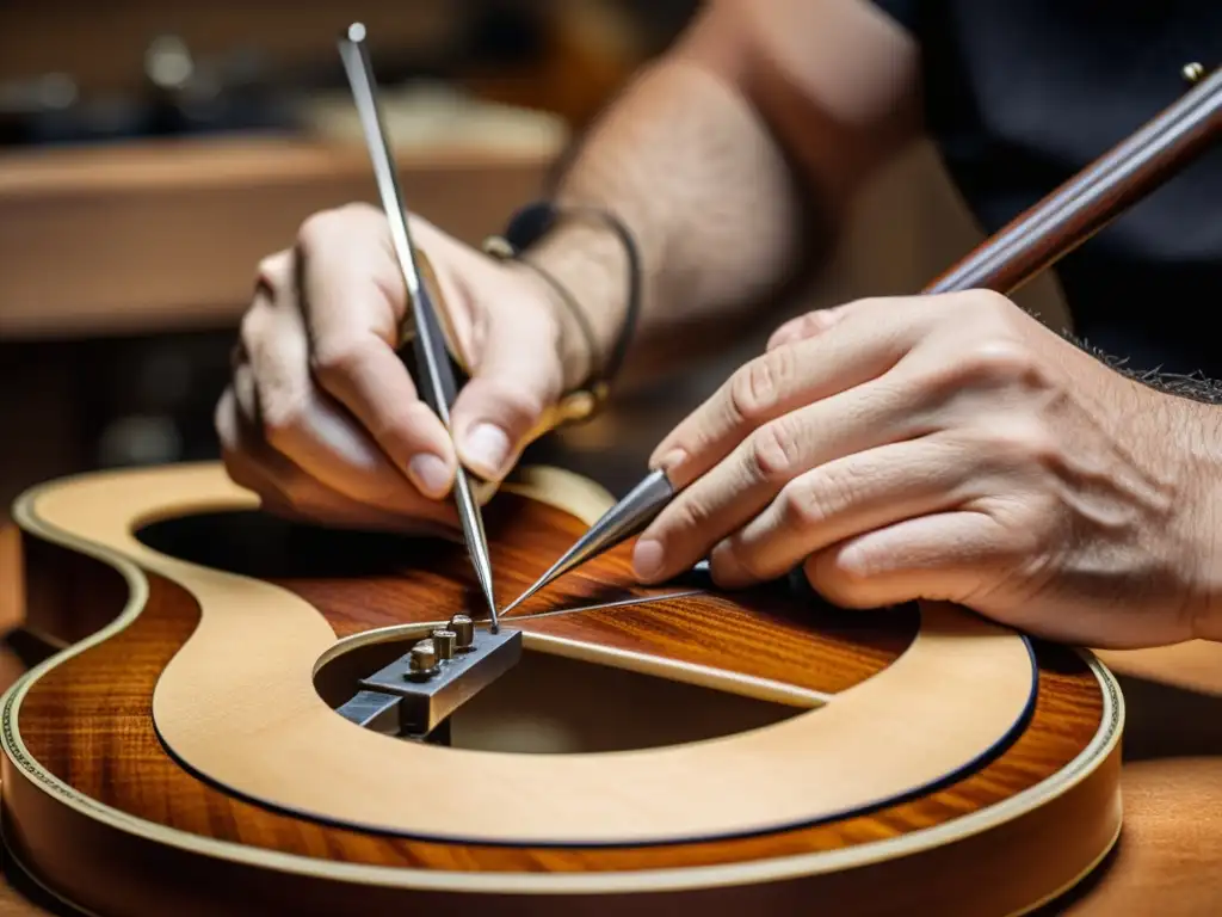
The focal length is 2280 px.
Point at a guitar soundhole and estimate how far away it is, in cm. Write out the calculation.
Location: (572, 707)
Opposite edges: (315, 684), (803, 711)
Span in pixels = sqrt((803 - 315)^2 + (711 - 684)^2) = 489 px
True span: about 11.1 cm
Distance = focal length * true span / span in pixels = 2280 * 11.1 / 489 = 51.8 cm
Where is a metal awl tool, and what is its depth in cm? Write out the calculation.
Location: (417, 297)
Opposite edges: (349, 29), (495, 629)
Span in pixels = sqrt((495 - 349)^2 + (629 - 29)^2) = 618 px
True span: about 16.0 cm
Distance = focal length * true span / span in pixels = 2280 * 16.0 / 618 = 59.0 cm
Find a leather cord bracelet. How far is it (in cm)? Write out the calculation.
Location: (530, 235)
Opposite edges: (536, 203), (621, 364)
Span in pixels = sqrt((621 - 536)^2 + (364 - 203)^2) = 182 px
True span: about 6.1 cm
Distance = focal length * true span / span in pixels = 2280 * 6.1 / 182 = 76.4 cm
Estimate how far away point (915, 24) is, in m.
0.753
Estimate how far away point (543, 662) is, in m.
0.515
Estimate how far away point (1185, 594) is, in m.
0.503
